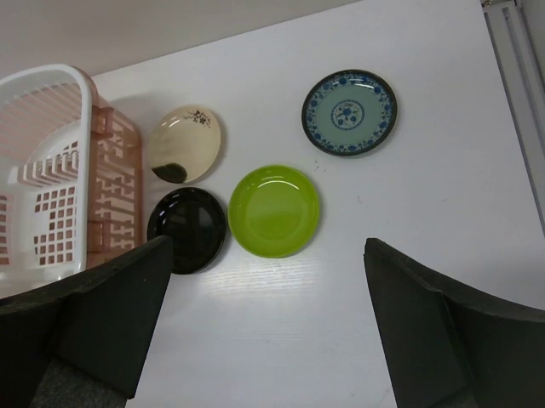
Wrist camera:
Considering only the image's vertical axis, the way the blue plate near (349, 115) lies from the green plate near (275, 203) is up.
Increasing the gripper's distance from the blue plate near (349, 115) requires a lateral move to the left.
